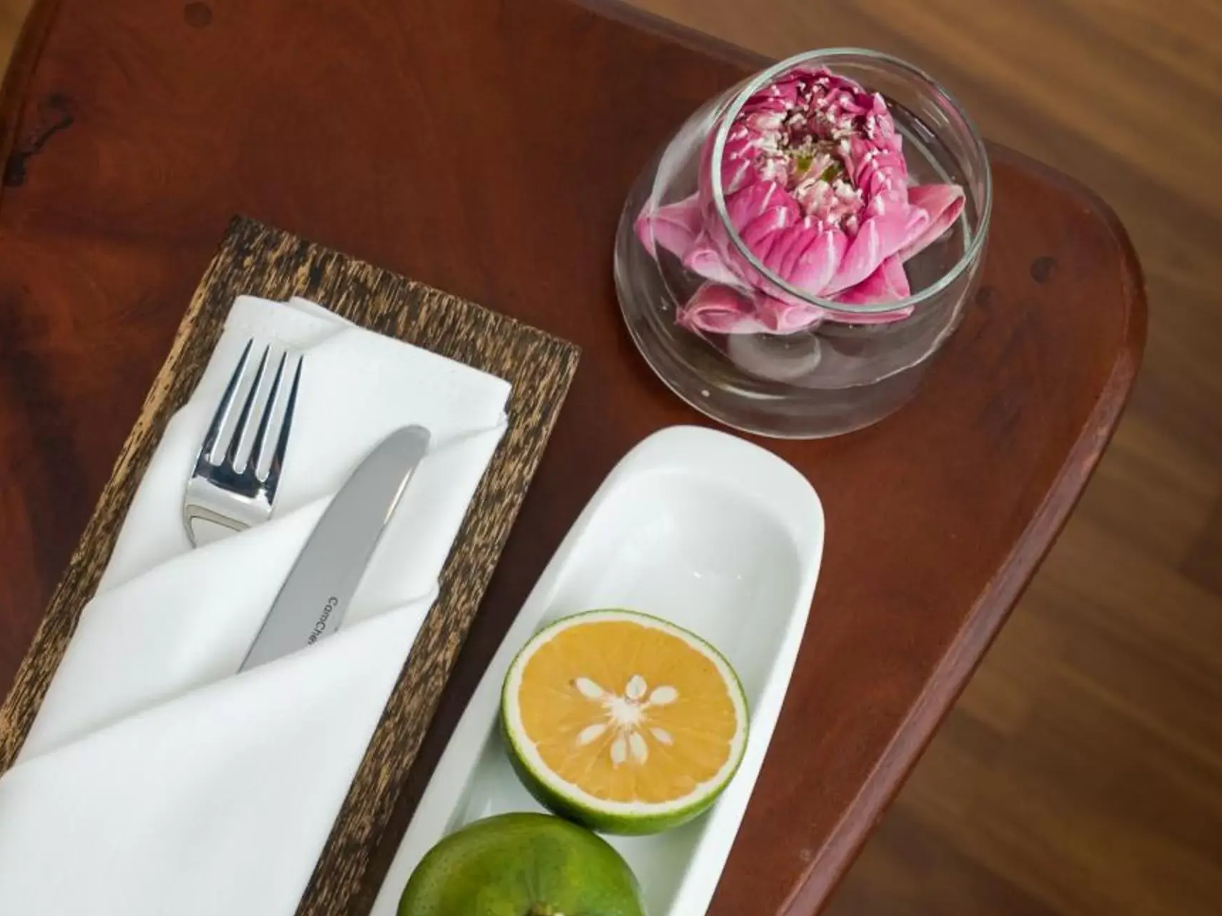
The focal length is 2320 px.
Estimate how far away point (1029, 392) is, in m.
0.642
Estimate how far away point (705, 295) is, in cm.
60.1
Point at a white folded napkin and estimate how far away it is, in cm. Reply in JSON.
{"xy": [210, 749], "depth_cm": 57.5}
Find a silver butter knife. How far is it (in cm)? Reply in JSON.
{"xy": [340, 549], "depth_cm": 59.5}
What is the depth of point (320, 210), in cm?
65.2
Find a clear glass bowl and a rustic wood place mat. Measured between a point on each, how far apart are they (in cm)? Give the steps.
Clear glass bowl: pixel (842, 330), depth ≈ 59.9 cm
Rustic wood place mat: pixel (335, 890), depth ≈ 59.1 cm
Difference in the image plane ≈ 19.4 cm
Depth difference = 59.9 - 59.1 = 0.8 cm
Total distance = sqrt(difference in the image plane^2 + depth difference^2) = sqrt(19.4^2 + 0.8^2) = 19.4 cm
